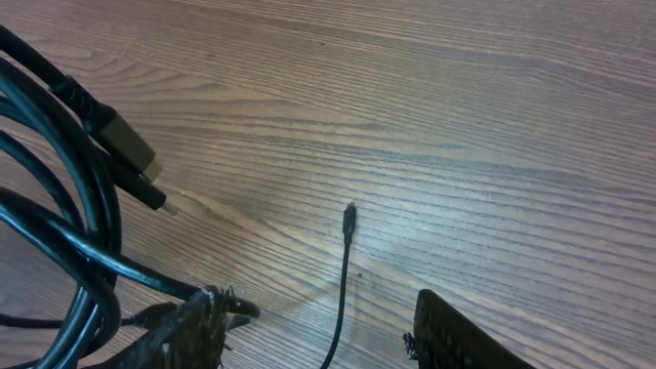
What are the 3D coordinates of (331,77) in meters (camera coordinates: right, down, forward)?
(0.006, -0.106, 0.336)

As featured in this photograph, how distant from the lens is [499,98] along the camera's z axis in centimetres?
30.0

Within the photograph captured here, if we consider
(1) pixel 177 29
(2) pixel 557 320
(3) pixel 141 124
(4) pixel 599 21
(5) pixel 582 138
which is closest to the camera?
(2) pixel 557 320

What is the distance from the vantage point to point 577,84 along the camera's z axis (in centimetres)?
29.1

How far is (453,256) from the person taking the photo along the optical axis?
0.27 m

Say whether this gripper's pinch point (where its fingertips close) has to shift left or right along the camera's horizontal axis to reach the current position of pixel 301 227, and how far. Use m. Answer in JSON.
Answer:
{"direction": "left", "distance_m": 0.021}

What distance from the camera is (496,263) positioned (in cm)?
26.7

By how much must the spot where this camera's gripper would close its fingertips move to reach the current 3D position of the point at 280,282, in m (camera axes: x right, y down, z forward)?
(-0.040, 0.054, 0.200)

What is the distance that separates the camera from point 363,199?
0.983ft

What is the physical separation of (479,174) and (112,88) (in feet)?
1.34

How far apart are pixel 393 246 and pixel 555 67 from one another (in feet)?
0.72

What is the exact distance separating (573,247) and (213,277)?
11.99 inches

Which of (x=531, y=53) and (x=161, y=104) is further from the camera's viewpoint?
(x=161, y=104)

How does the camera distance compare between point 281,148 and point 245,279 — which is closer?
point 245,279

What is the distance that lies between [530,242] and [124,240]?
1.227 ft

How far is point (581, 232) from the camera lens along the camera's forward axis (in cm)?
26.1

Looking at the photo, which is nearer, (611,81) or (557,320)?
(557,320)

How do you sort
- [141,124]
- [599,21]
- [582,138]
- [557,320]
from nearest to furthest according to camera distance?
[557,320], [582,138], [599,21], [141,124]

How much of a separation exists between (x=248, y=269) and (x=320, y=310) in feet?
0.24

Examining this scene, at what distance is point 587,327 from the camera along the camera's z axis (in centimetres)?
24.5

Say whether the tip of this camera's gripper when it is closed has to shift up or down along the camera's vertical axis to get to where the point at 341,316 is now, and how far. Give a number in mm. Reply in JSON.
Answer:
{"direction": "down", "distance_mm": 77}

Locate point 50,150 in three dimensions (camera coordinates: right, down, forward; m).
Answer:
(-0.317, -0.037, 0.380)

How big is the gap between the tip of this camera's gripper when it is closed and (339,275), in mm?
198

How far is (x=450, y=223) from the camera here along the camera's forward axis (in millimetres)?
281

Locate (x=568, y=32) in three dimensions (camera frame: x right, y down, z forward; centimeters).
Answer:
(22.4, -13.9, 30.4)

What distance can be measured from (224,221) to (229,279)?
5.3 cm

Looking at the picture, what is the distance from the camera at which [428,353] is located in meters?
0.08
